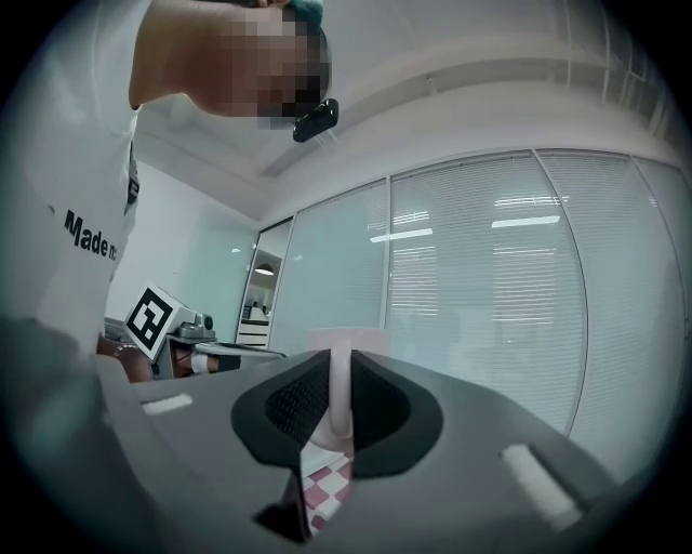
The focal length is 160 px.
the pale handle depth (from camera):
0.10 meters
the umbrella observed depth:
Not in this picture
